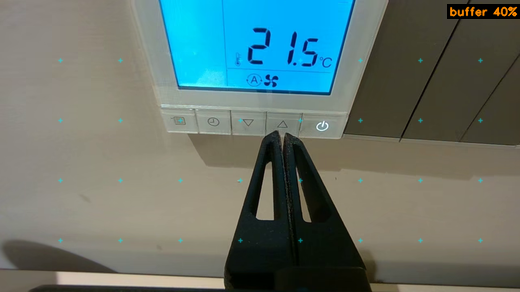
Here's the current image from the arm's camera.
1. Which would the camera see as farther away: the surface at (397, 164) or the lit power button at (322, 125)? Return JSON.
{"value": "surface at (397, 164)"}
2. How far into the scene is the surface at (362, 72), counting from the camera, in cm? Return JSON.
{"value_cm": 10.5}
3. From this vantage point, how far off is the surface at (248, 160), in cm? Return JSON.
{"value_cm": 17.0}
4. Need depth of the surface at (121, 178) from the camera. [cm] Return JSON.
{"value_cm": 18.8}
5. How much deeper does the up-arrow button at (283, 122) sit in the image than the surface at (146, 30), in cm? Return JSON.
{"value_cm": 2.9}
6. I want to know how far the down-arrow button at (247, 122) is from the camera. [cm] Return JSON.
{"value_cm": 12.4}
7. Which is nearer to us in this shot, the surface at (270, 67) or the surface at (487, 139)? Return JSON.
{"value": "surface at (270, 67)"}
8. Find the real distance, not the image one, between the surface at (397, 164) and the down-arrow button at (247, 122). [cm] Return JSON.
{"value_cm": 10.5}
